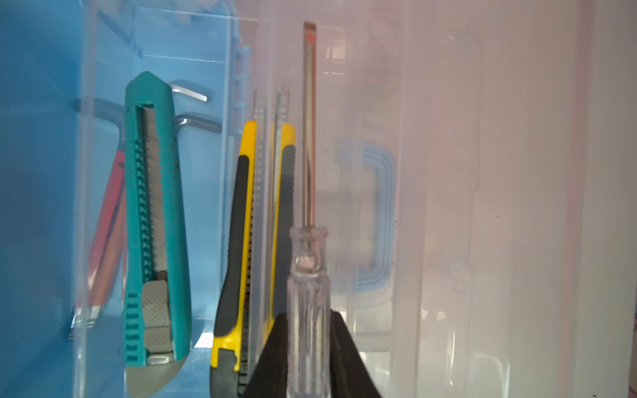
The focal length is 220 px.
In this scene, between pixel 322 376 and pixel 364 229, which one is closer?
pixel 322 376

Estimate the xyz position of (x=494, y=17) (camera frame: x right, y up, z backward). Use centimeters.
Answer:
(18.7, 16.7, -22.0)

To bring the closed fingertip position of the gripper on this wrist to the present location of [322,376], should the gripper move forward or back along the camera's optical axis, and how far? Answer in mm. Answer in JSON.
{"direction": "back", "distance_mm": 32}

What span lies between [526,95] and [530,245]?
0.141 m

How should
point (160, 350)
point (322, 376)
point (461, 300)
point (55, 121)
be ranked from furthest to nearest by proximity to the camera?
1. point (461, 300)
2. point (55, 121)
3. point (160, 350)
4. point (322, 376)

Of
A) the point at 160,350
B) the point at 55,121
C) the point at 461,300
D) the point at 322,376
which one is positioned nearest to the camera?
the point at 322,376

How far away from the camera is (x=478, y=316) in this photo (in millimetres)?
221

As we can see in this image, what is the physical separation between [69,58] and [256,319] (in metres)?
0.237

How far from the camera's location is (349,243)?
21.1 cm

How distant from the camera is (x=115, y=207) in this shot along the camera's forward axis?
0.631 feet

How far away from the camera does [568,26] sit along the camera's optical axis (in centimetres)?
22.5

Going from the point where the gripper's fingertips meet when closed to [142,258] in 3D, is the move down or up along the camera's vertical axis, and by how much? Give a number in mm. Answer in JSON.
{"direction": "up", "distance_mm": 21}

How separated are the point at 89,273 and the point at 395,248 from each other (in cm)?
27.5

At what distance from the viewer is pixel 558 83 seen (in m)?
0.225

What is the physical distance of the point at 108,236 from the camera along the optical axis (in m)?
0.193

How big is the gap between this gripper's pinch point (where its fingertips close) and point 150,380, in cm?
9.0

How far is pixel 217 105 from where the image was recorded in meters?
0.200

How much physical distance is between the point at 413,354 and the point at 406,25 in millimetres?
299

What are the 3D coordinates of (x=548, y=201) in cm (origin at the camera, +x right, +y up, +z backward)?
(24.6, -0.3, -22.5)

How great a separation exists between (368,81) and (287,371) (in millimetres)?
220

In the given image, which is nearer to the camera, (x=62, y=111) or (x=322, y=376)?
(x=322, y=376)

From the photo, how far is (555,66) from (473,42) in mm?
89

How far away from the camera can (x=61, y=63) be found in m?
0.172

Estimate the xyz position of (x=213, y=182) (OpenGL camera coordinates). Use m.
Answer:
(-0.083, 0.013, -0.200)

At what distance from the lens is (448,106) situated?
217mm

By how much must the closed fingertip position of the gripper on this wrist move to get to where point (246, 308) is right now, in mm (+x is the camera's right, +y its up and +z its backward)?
(-30, -4, -22)

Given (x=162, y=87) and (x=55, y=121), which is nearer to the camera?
(x=162, y=87)
